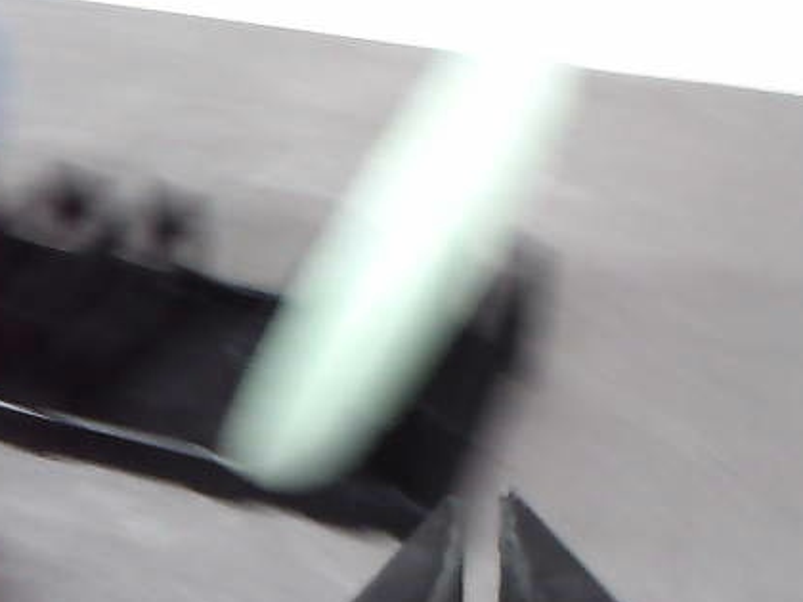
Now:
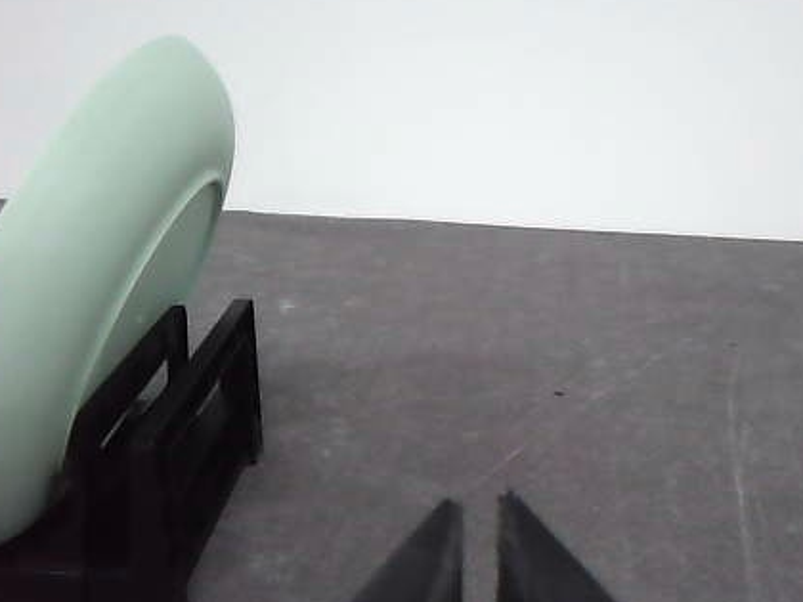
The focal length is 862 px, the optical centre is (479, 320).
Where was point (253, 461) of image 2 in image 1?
[531, 384]
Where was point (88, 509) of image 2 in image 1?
[399, 456]
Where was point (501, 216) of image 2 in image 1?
[802, 81]
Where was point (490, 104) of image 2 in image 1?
out of view
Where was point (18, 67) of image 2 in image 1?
out of view
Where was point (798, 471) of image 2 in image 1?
out of view
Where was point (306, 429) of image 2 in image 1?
[582, 350]
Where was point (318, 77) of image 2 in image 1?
out of view
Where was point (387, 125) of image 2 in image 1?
out of view
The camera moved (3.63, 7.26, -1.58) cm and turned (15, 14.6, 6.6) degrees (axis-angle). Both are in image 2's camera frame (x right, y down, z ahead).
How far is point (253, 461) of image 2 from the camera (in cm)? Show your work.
In image 1: (531, 384)
Lens distortion: small
Corrected for the turn = (531, 384) rotated by (-15, -14.6, -6.6) degrees = (326, 631)
Disparity in y = 631 - 461 = 170 px
Pixels from centre = 631 - 320 = 311 px
Depth = (focal length * move down - pixels from centre * move ahead) / disparity = (862 * 7.26 - 311 * (-1.58)) / 170 = (6258.12 - (-491.38)) / 170 = 6749.5 / 170 = 39.7 cm
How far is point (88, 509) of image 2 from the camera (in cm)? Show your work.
In image 1: (399, 456)
Lens distortion: small
Corrected for the turn = (399, 456) rotated by (-15, -14.6, -6.6) degrees = (182, 744)
Disparity in y = 744 - 509 = 235 px
Pixels from centre = 744 - 320 = 424 px
Depth = (focal length * move down - pixels from centre * move ahead) / disparity = (862 * 7.26 - 424 * (-1.58)) / 235 = (6258.12 - (-669.92)) / 235 = 6928.04 / 235 = 29.5 cm
